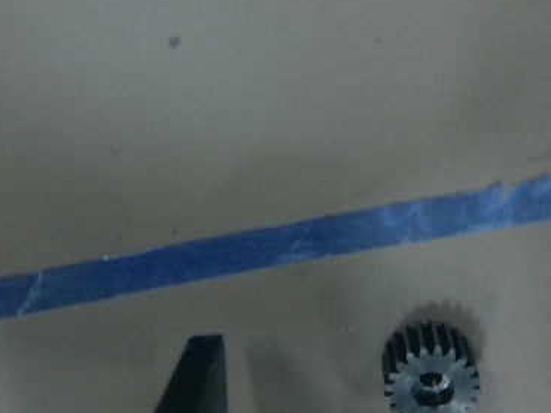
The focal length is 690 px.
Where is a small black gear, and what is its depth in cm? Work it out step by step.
Pixel: (431, 373)
Endpoints: (383, 374), (478, 374)
Apparent size = 478 - 383 = 95 px
Real size ≈ 2.2 cm
Distance = focal length * real size / apparent size = 690 * 2.2 / 95 = 16.0 cm
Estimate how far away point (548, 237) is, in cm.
15.8
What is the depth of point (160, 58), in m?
0.146
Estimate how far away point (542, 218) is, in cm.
15.6
